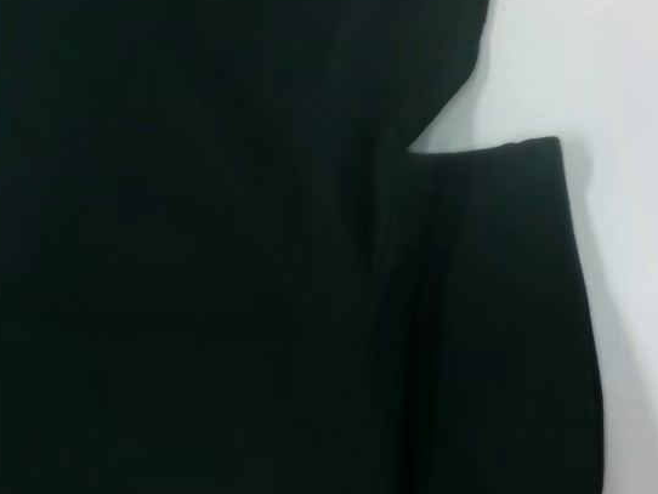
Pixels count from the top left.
measured depth of the point at (347, 114):
246 mm.
the sleeve at (498, 352) range from camera:
209 mm.
the point at (601, 324) depth (from camera):
203 mm.
the point at (55, 415) observed depth:
249 mm.
the point at (608, 429) depth:
195 mm.
range to the point at (77, 335):
255 mm.
